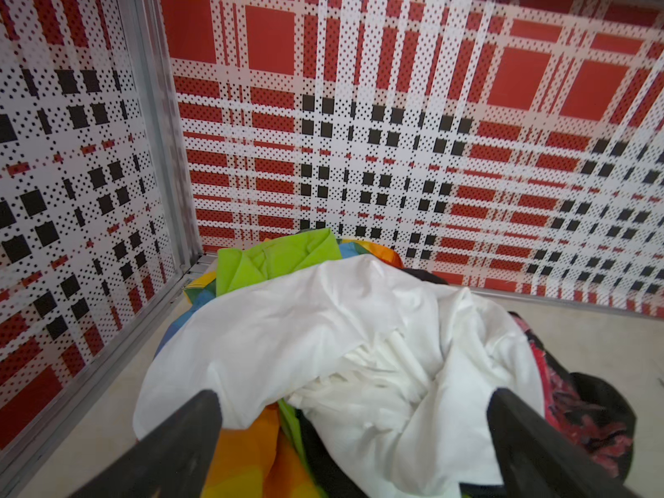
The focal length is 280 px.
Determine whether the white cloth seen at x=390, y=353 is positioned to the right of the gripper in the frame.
yes
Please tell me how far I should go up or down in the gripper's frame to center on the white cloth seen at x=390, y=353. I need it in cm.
down 11.3 centimetres
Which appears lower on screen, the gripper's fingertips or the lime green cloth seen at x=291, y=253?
the gripper's fingertips
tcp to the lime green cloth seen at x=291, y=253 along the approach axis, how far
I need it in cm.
31.4 centimetres
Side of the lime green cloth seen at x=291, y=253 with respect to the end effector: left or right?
left
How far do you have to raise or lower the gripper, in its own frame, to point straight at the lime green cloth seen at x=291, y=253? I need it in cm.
down 11.1 centimetres
